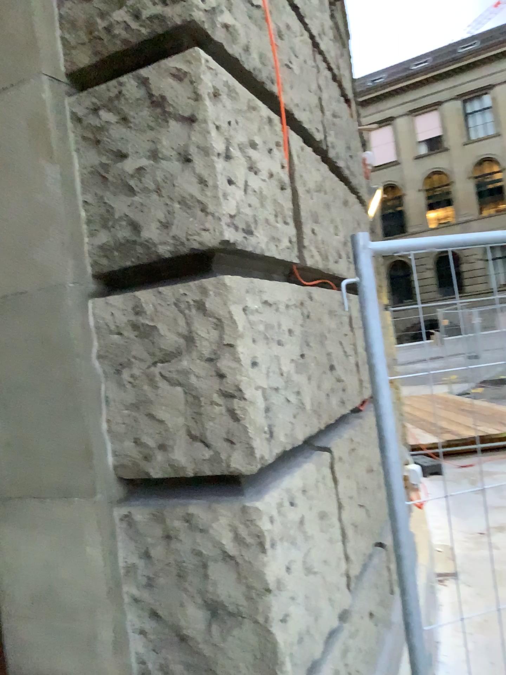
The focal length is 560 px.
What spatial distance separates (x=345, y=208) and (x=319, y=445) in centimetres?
128

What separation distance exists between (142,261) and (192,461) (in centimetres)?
49

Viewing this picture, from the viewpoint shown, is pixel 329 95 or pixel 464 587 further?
pixel 464 587

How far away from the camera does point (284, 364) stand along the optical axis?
1.48 meters

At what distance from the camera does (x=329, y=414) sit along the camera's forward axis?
6.03 feet

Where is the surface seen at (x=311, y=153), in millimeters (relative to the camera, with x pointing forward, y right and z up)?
(2041, 216, 646)

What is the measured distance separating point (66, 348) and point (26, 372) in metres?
0.14

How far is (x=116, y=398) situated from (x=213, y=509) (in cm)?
35

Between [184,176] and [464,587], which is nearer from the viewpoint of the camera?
[184,176]

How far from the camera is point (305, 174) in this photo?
194cm

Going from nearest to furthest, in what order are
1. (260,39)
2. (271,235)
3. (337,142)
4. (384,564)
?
1. (271,235)
2. (260,39)
3. (384,564)
4. (337,142)

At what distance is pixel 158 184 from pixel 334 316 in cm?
94

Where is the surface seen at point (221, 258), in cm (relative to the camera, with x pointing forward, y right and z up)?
(139, -8, 18)

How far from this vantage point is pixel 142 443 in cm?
132

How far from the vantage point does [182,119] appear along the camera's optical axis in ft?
4.17

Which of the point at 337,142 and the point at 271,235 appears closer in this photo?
the point at 271,235

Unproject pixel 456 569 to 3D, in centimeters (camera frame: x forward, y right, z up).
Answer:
(383, 140, -164)

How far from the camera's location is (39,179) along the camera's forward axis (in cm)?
135

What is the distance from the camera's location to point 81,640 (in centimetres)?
135

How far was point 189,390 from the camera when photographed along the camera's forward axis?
1270mm

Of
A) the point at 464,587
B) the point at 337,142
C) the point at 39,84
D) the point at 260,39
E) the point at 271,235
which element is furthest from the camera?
the point at 464,587

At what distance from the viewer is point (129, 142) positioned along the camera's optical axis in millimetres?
1324

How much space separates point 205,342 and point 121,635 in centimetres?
73
